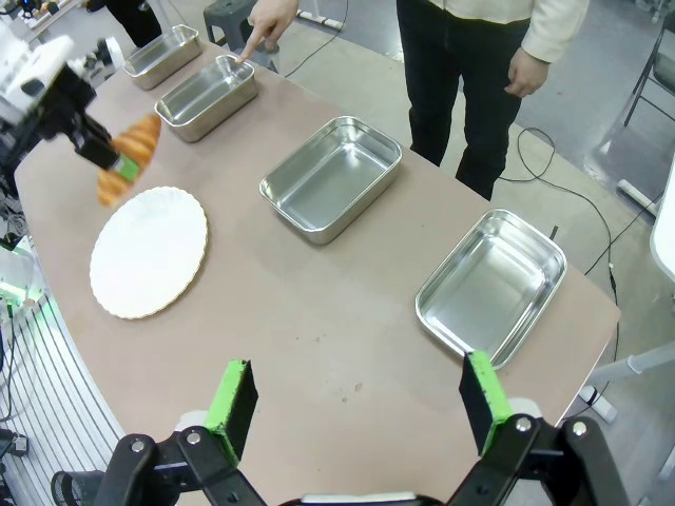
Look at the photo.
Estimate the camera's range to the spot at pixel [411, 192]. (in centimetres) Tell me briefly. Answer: Close to 54.4 centimetres.
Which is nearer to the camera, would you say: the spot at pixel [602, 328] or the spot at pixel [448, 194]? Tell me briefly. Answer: the spot at pixel [602, 328]
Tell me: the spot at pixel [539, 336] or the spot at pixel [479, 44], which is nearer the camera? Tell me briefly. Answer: Going with the spot at pixel [539, 336].
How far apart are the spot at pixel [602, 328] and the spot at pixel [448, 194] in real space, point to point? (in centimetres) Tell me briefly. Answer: ~29.5 centimetres
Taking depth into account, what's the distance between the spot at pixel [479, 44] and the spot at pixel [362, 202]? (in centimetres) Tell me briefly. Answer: It comes to 50.7 centimetres.
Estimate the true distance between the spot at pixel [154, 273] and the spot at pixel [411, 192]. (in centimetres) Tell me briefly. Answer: It comes to 40.4 centimetres.
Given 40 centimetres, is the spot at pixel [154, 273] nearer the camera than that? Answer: No.
